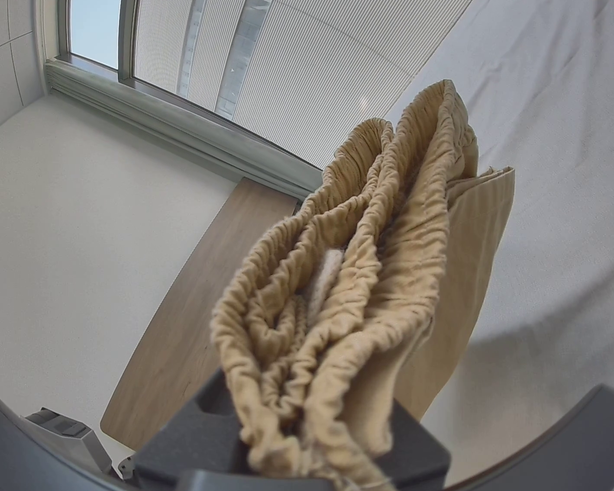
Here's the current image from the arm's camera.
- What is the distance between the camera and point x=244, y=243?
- Estimated at 116.1 centimeters.
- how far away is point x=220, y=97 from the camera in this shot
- The depth is 109.8 centimeters.
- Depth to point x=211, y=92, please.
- That's 108.2 centimeters.
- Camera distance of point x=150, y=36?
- 80.8 centimeters or so.
